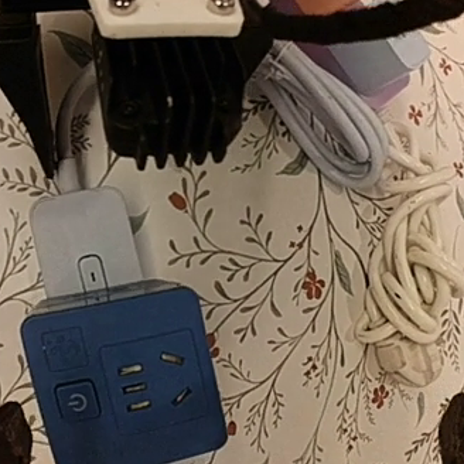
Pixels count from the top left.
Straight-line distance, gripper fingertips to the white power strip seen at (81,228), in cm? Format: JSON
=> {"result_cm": 13.2}
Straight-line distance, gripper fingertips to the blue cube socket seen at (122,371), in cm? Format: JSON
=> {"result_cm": 6.2}
